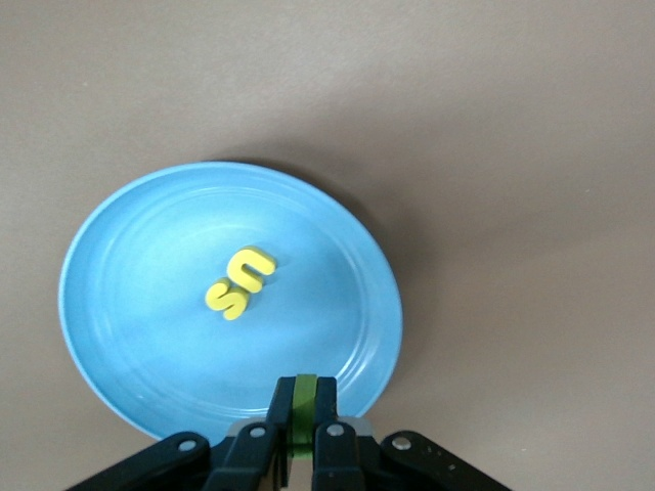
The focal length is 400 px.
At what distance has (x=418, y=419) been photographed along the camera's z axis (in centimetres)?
28.4

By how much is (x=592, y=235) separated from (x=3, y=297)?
1.198ft

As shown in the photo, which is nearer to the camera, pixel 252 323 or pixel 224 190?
pixel 224 190

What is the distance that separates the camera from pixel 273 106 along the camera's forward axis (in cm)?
20.9

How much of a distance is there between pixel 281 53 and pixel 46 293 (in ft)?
0.670

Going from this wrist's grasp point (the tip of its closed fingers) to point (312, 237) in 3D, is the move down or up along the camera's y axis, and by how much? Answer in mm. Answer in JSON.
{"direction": "up", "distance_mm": 69}

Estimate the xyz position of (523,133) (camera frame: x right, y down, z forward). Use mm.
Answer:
(106, -64, 216)

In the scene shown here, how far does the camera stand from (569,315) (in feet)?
0.838

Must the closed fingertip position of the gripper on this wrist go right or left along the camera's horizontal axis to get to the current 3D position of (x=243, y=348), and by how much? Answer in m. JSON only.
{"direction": "left", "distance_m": 0.046}

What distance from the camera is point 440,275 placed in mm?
245

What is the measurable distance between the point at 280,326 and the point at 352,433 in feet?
0.452

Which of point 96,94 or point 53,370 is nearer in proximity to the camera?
point 96,94

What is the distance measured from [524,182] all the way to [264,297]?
0.545 ft

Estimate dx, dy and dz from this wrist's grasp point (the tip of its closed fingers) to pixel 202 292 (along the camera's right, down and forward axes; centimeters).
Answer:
(-6.8, -3.7, 7.7)

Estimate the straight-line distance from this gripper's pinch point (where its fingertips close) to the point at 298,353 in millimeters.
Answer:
92

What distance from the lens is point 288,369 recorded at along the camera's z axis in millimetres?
259

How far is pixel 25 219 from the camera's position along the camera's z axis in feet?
0.753

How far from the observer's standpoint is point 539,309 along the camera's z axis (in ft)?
0.833

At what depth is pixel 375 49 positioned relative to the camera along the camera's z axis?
0.200m

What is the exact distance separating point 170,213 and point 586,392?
30.1 centimetres

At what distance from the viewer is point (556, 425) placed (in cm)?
28.7

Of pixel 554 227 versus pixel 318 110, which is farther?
pixel 554 227

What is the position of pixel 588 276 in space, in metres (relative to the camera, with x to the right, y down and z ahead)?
(0.162, 0.017, 0.246)

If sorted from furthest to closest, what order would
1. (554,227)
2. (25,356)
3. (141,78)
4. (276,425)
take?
(25,356) > (554,227) > (141,78) > (276,425)

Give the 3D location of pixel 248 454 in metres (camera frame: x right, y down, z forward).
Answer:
(-0.022, 0.055, 0.105)

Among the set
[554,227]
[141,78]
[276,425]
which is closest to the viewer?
[276,425]

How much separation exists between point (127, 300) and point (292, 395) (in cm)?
14.7
